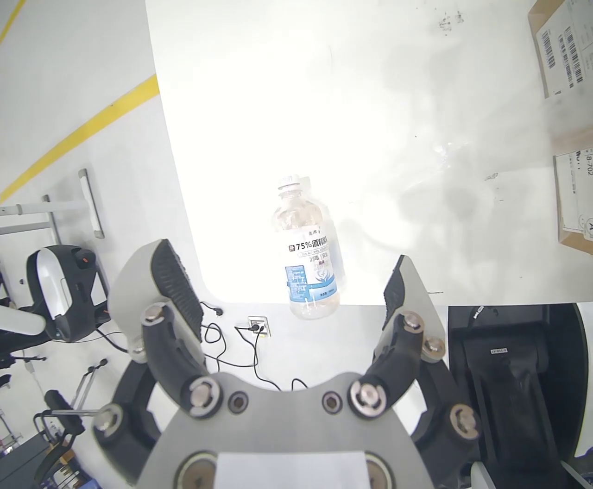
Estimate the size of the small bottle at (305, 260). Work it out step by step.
Actual span ≈ 18.3 cm
Edges: (289, 176), (317, 318)
Span in pixels = √((317 - 289)² + (318 - 176)²) = 145 px
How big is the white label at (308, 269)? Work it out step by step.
Actual span ≈ 8.5 cm
Edges: (300, 227), (314, 300)
Span in pixels = √((314 - 300)² + (300 - 227)²) = 74 px
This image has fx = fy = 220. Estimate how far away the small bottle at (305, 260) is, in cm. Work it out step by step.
Distance = focal length × actual span / span in pixels = 220 × 18.3 / 145 = 27.8 cm
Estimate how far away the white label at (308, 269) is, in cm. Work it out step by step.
Distance = focal length × actual span / span in pixels = 220 × 8.5 / 74 = 25.3 cm
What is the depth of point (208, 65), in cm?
29.1
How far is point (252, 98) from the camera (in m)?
0.280
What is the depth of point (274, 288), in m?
0.340
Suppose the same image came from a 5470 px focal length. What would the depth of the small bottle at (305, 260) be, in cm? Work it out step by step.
Distance = focal length × actual span / span in pixels = 5470 × 18.3 / 145 = 690.4 cm
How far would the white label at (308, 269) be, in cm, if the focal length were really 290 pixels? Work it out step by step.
Distance = focal length × actual span / span in pixels = 290 × 8.5 / 74 = 33.3 cm
